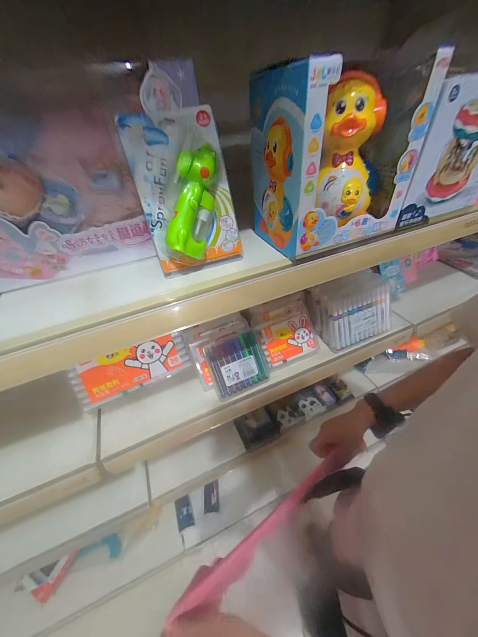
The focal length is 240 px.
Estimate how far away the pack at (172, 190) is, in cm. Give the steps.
Endpoints: (162, 114), (198, 267)
Physical span ≈ 22.2 cm
Span in the image = √((198 − 162)² + (267 − 114)²) = 157 px
Distance = focal length × physical span ÷ span in the image = 240 × 22.2 ÷ 157 = 33.9 cm
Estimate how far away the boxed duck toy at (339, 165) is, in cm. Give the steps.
Endpoints: (339, 53), (339, 245)
Physical span ≈ 29.7 cm
Span in the image = 245 − 53 = 192 px
Distance = focal length × physical span ÷ span in the image = 240 × 29.7 ÷ 192 = 37.1 cm
